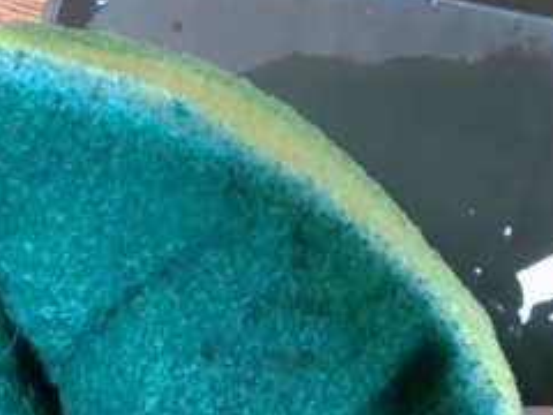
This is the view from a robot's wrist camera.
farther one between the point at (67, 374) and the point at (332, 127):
the point at (332, 127)
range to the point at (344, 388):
0.074 m
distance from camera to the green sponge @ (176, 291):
0.068 m
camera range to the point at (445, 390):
0.075 m
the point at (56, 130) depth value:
0.061 m
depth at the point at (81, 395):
0.070 m
